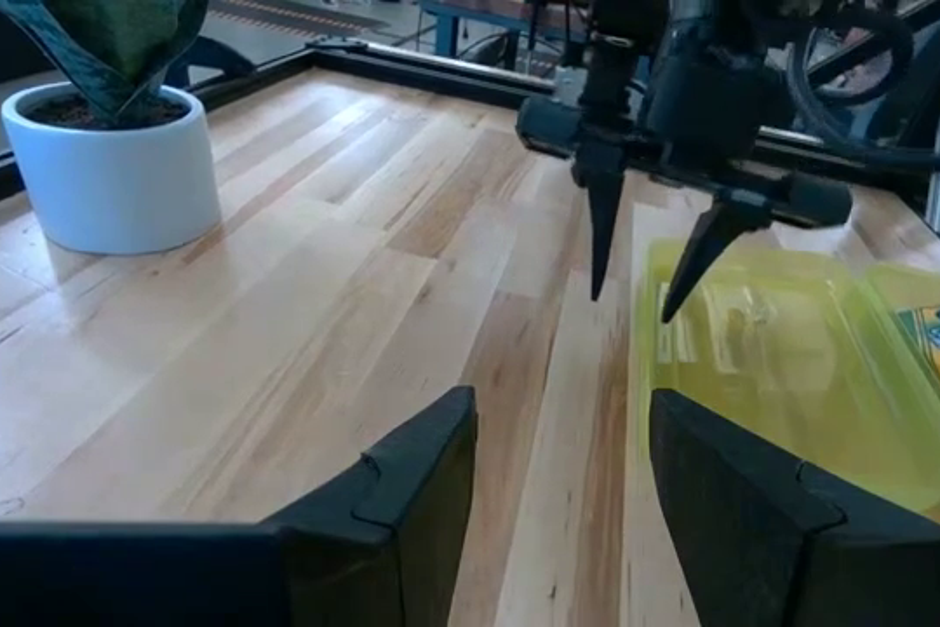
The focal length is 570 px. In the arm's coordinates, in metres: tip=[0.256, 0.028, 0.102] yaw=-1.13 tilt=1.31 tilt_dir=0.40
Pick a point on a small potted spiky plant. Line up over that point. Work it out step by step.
Small potted spiky plant: at (108, 121)
Where the gripper would land: below the image
Gap right in the image ≈ -0.237 m
Gap up in the image ≈ 0.240 m
Image right, in the arm's axes = (cos(yaw), sin(yaw)) = (cos(-1.13), sin(-1.13)) = (0.427, -0.904)
Image up, in the arm's axes = (-sin(yaw), cos(yaw)) = (0.904, 0.427)
Move = gap right × image right + gap up × image up = -0.237 × (0.427, -0.904) + 0.240 × (0.904, 0.427) = (0.116, 0.317) m
New position = tip + move = (0.256, 0.028) + (0.116, 0.317) = (0.372, 0.345) m
Length of the move = √(0.116² + 0.317²) = 0.338 m
Lined up before the move (within 0.02 m)? 0.338 ≥ 0.02, so no
